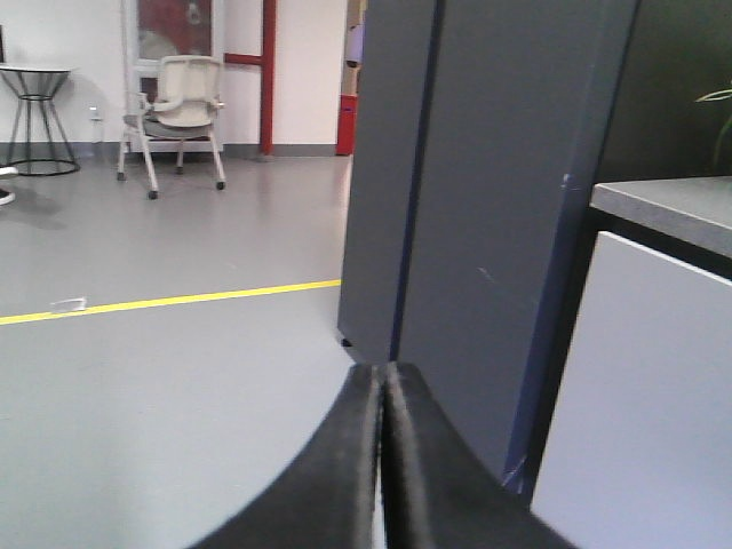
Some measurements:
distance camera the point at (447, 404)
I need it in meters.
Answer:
That's 1.431 m.
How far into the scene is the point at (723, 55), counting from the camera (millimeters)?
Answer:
About 1064 mm.
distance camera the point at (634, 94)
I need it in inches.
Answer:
About 39.7 in from the camera.
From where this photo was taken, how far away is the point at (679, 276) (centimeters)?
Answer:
Close to 82.6 cm.
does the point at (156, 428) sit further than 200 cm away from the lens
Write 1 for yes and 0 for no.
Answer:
0
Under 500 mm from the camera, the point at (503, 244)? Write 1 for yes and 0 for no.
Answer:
0
